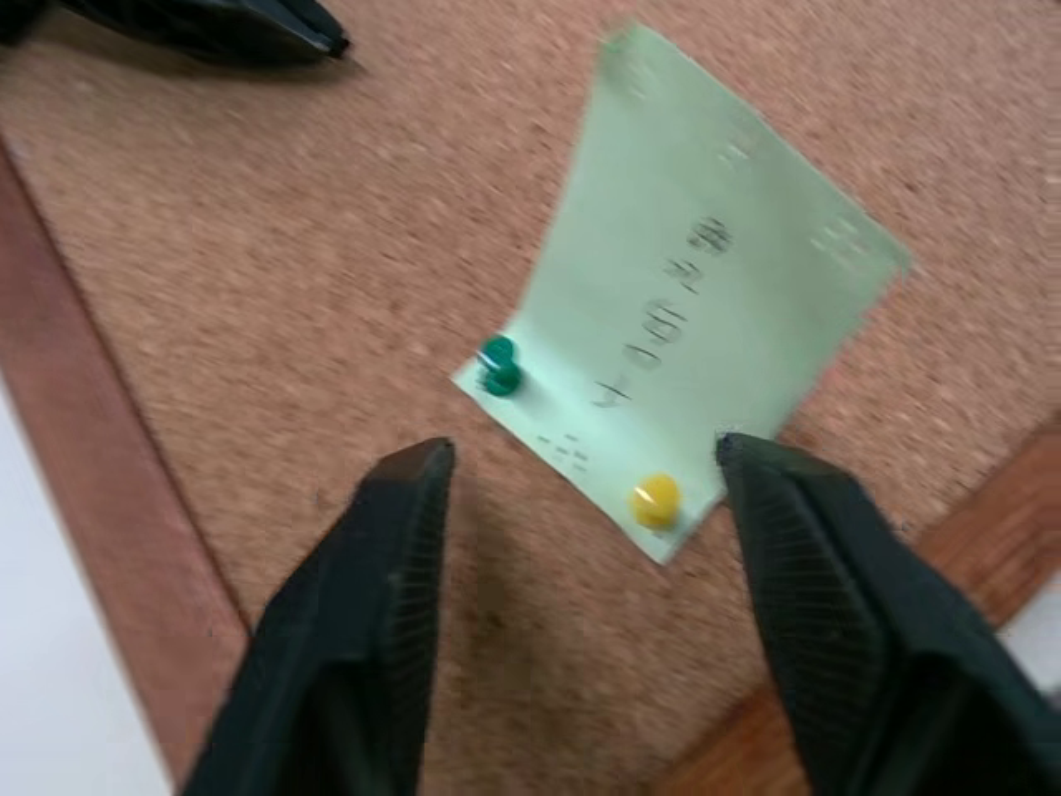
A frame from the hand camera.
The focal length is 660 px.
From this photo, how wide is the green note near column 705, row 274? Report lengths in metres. 0.064m.
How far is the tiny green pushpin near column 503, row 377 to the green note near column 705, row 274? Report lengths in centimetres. 4.0cm.
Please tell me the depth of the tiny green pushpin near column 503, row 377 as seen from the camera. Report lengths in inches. 4.7in.
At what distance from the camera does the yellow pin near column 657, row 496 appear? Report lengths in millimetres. 107mm.
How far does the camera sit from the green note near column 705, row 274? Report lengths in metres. 0.101m.
